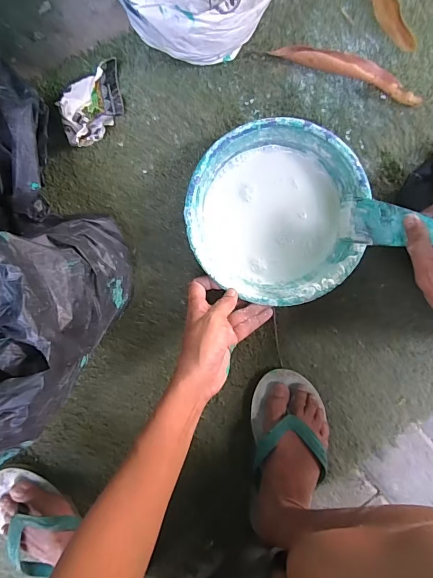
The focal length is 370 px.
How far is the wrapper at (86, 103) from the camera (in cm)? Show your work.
Opposite edges: (114, 58), (73, 147)
Physical span ≈ 11.2 cm
Span in pixels = √((114 - 73)² + (147 - 58)²) = 98 px
Depth = focal length × physical span / span in pixels = 370 × 11.2 / 98 = 42.3 cm
